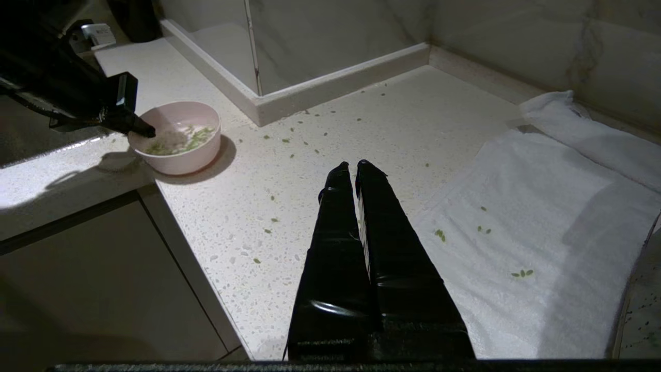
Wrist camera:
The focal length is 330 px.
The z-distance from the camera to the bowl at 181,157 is 16.7 in.
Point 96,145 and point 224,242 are 11.5 in apart.
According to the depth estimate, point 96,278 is 21.8 in from the camera.
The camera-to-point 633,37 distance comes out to 18.0 in.
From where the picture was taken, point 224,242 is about 15.1 in away.
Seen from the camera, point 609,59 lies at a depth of 19.1 in.
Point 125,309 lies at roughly 25.0 in from the camera.
